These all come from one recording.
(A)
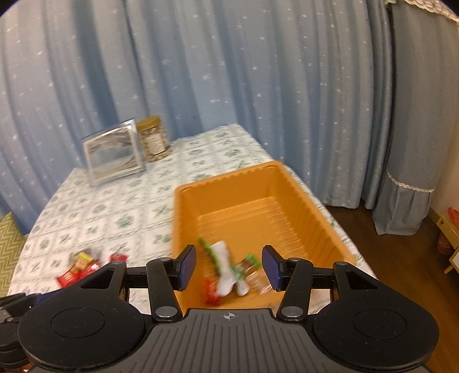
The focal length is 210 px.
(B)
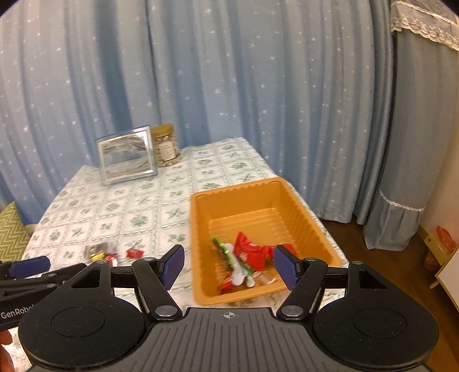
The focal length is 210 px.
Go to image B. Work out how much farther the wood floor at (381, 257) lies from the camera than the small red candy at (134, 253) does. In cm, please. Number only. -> 73.0
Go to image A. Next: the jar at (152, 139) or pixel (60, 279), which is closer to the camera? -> pixel (60, 279)
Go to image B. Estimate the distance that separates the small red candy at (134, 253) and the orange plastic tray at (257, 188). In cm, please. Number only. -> 30.0
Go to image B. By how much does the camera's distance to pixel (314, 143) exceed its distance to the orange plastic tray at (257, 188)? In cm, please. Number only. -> 56.1
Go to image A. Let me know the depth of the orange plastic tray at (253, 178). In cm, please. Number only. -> 41.3
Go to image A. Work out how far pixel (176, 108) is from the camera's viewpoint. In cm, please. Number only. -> 82.7
